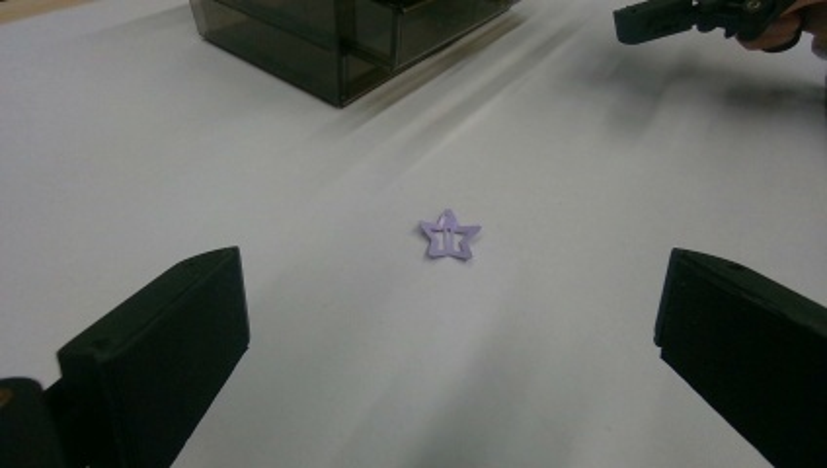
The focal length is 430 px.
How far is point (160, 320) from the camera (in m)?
0.063
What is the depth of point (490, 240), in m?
0.199
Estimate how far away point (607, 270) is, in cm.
19.5
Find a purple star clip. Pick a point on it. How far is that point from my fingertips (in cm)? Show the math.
Where the fingertips would meet: pixel (449, 262), depth ≈ 11.4 cm
Purple star clip: pixel (449, 236), depth ≈ 19.8 cm
Forward = object depth - fingertip depth = 19.8 - 11.4 = 8.4 cm
Right of the fingertips ≈ 0.7 cm
Down from the fingertips ≈ -0.6 cm
Straight-line distance = sqrt(forward^2 + right^2 + down^2) = sqrt(8.4^2 + 0.7^2 + (-0.6)^2) = 8.5 cm
